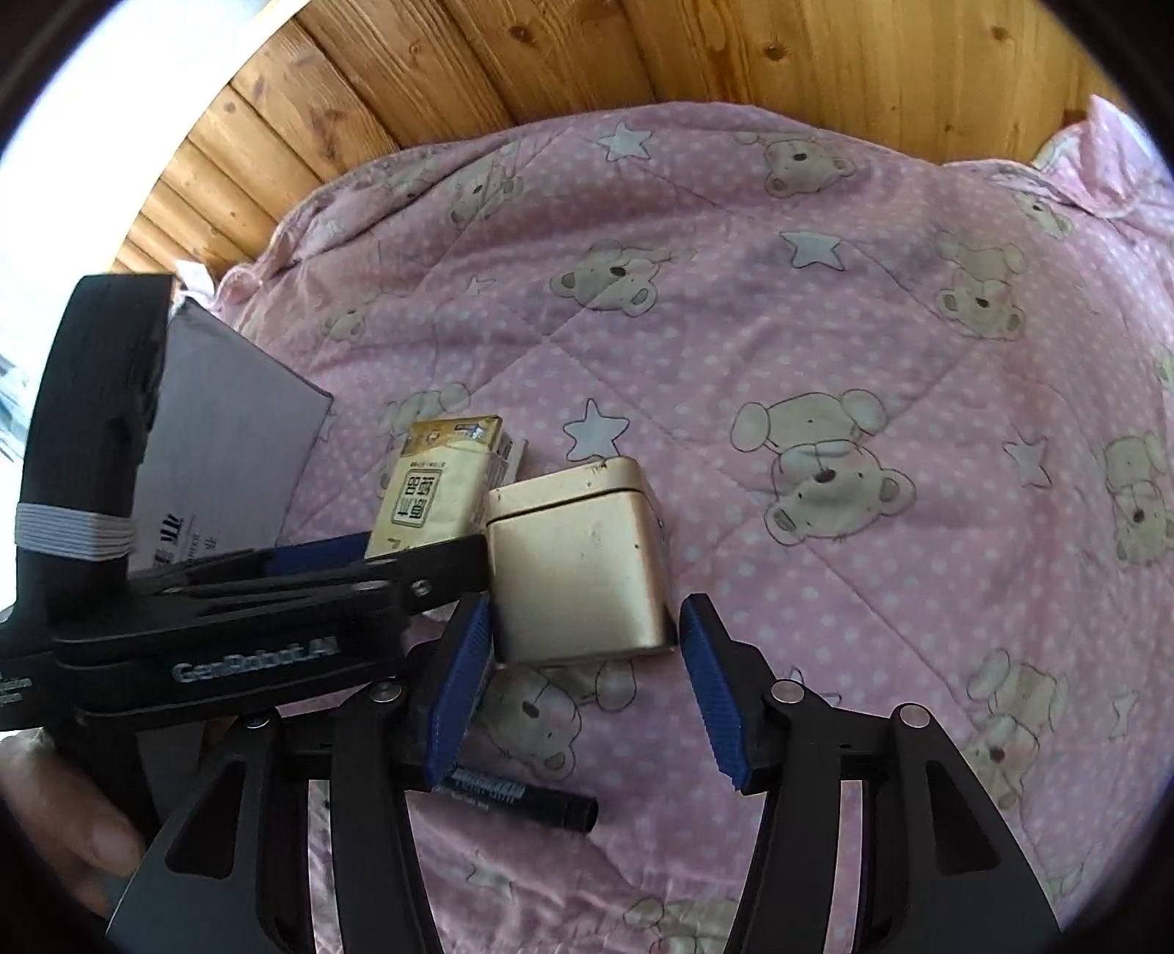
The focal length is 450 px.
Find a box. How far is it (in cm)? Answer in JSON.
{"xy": [219, 456], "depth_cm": 18.5}
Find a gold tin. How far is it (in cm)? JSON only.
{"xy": [579, 565], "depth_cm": 11.3}
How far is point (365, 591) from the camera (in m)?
0.086
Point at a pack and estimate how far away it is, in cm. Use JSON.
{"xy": [434, 492], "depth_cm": 15.6}
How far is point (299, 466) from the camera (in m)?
0.237
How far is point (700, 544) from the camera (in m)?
0.147
